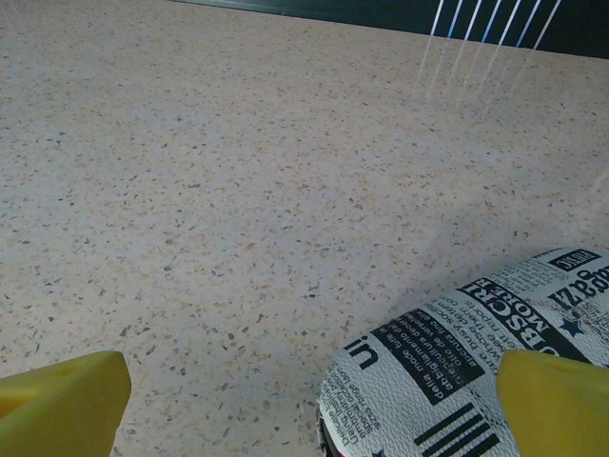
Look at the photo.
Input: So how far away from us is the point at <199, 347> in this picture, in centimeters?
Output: 16.3 centimeters.
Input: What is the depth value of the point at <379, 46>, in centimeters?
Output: 37.4 centimeters.
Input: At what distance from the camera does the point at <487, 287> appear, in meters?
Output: 0.156 meters.
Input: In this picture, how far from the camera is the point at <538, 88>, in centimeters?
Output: 34.0 centimeters.
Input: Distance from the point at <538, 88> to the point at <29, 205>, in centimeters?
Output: 41.1 centimeters.
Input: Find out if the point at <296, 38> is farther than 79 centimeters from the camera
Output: No.
